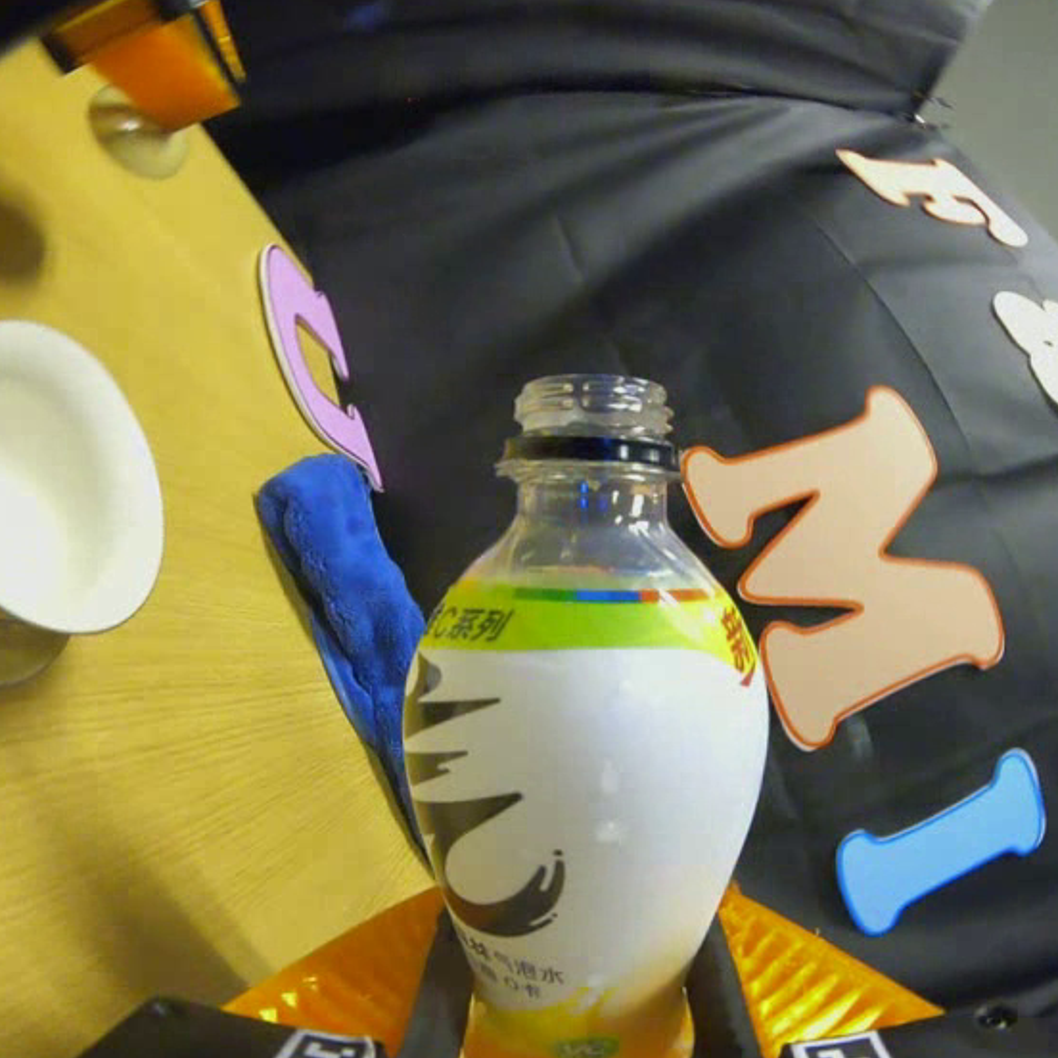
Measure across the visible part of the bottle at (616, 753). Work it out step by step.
True size ≈ 5.2 cm
Endpoints: (405, 753), (763, 753)
Size in the image = 763 − 405 = 358 px
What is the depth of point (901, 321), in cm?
66.2
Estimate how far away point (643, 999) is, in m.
0.090
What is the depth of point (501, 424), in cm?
70.7
